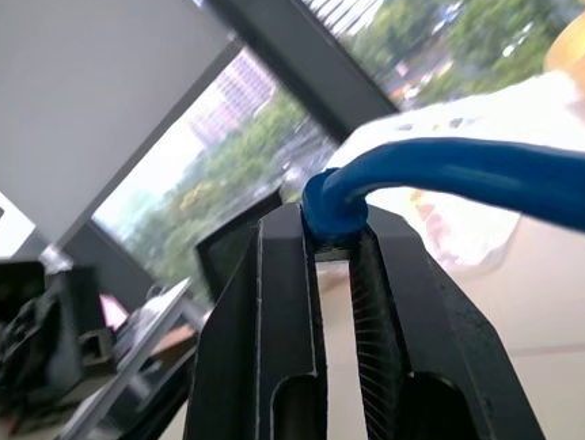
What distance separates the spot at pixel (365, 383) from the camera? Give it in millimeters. 74 mm
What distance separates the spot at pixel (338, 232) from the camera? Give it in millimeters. 83 mm
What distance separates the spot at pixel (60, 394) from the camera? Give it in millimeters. 268 mm
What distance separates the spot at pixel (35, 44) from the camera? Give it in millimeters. 1297 mm
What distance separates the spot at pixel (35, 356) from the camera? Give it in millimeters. 265 mm
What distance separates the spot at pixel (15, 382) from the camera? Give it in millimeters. 277 mm
